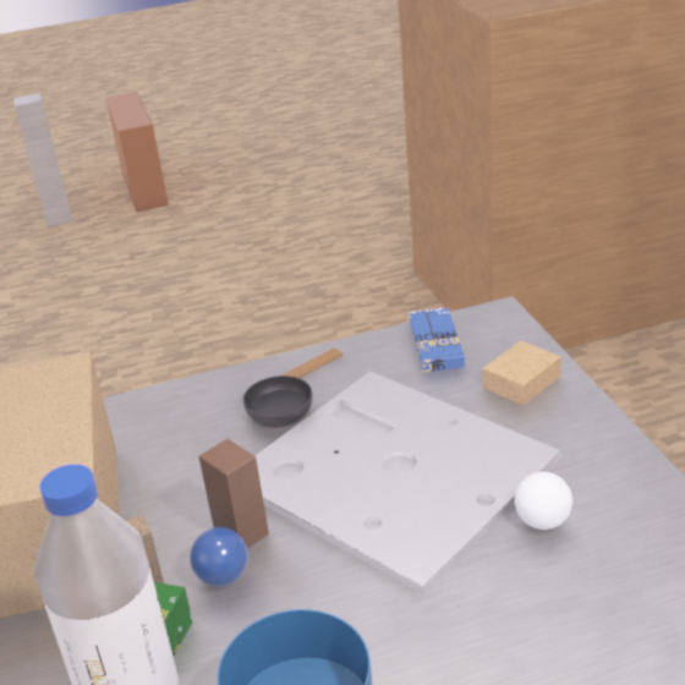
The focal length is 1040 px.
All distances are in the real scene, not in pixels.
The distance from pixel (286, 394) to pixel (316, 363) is 5.6 centimetres.
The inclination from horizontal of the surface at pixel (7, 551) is 90 degrees.
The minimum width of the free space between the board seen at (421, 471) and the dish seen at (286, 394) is 0.5 centimetres.
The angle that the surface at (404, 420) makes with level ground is 0 degrees.
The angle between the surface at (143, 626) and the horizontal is 90 degrees.
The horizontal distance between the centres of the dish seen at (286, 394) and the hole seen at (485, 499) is 22.6 centimetres.
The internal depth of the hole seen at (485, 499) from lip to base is 0.6 centimetres.
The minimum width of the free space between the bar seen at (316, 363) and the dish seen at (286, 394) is 1.3 centimetres.
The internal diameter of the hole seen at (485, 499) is 1.4 centimetres.
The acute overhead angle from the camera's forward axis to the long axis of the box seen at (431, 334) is 1 degree.
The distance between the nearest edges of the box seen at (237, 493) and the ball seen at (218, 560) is 0.5 centimetres.
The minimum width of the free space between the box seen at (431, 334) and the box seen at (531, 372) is 3.4 centimetres.
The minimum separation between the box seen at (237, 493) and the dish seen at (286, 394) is 10.7 centimetres.
